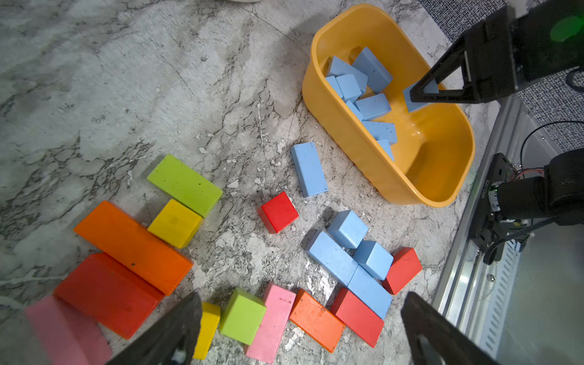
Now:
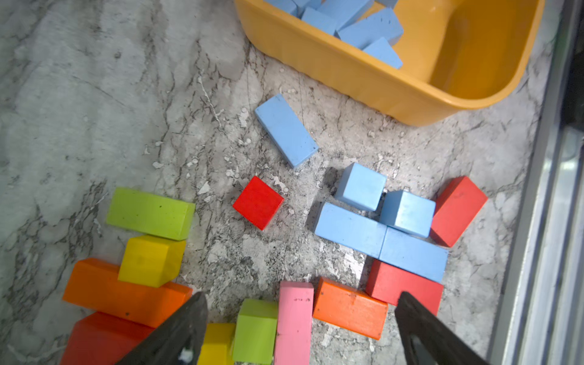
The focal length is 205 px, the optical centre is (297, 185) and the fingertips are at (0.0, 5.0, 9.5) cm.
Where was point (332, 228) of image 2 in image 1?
[321, 252]
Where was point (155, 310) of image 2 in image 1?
[160, 270]
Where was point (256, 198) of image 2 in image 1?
[280, 207]
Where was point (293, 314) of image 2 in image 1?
[275, 310]
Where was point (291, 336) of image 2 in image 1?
[268, 330]
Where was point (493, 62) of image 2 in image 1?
[441, 182]
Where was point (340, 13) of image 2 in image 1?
[365, 111]
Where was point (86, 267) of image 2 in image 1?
[110, 209]
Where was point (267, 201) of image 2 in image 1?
[287, 213]
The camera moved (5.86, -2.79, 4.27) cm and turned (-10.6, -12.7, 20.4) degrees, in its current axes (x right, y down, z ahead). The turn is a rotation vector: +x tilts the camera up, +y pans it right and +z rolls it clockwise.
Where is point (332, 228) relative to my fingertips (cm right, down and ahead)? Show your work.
In image 1: (321, 252)
Lens distortion: small
Corrected for the turn = (321, 252) rotated by (10.6, 12.7, -20.4) degrees = (383, 195)
Disparity in x = 383 - 332 = 51 px
Pixels from centre = 383 - 297 = 86 px
Depth = (focal length * move right - pixels from centre * move ahead) / disparity = (205 * 5.86 - 86 * 4.27) / 51 = (1201.3 - 367.22) / 51 = 834.08 / 51 = 16.4 cm
Right of the camera ≈ 2.8 cm
Down from the camera ≈ 3.2 cm
From the fingertips = (right, down, depth) - fingertips = (2.8, 3.2, 16.4) - (0.0, 5.0, 9.5) = (2.8, -1.8, 6.9) cm
Between the fingers? no
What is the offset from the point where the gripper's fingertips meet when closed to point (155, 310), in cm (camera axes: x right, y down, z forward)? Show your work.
In image 1: (160, 270)
Lens distortion: small
Corrected for the turn = (160, 270) rotated by (10.6, 12.7, -20.4) degrees = (249, 251)
Disparity in x = 249 - 155 = 94 px
Pixels from centre = 249 - 297 = -48 px
Depth = (focal length * move right - pixels from centre * move ahead) / disparity = (205 * 5.86 - (-48) * 4.27) / 94 = (1201.3 - (-204.96)) / 94 = 1406.26 / 94 = 15.0 cm
Right of the camera ≈ -10.6 cm
Down from the camera ≈ 8.6 cm
From the fingertips = (right, down, depth) - fingertips = (-10.6, 8.6, 15.0) - (0.0, 5.0, 9.5) = (-10.6, 3.6, 5.5) cm
Between the fingers? no
